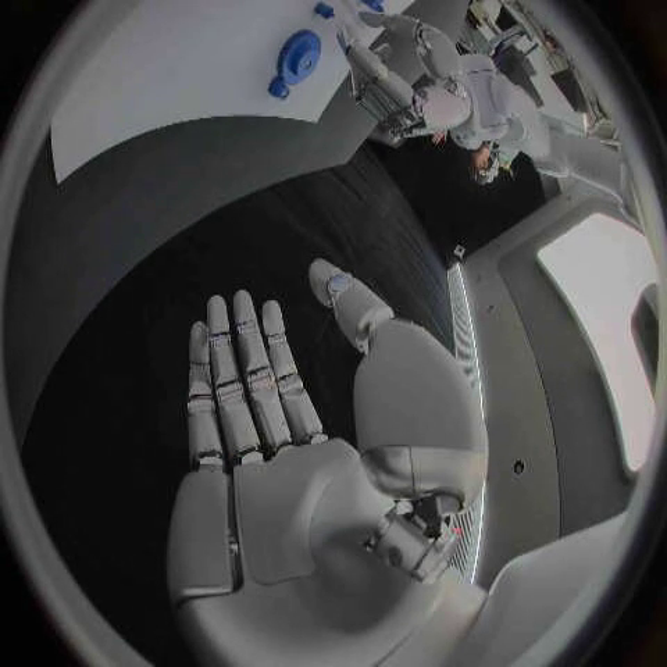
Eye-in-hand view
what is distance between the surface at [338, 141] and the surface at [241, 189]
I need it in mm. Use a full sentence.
The 3D distance between the surface at [338, 141] and the surface at [241, 189] comes to 338 millimeters.
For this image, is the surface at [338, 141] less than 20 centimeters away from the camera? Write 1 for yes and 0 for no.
0
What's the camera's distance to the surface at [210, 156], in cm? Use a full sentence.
Along the camera's viewing axis, the surface at [210, 156] is 17 centimeters out.
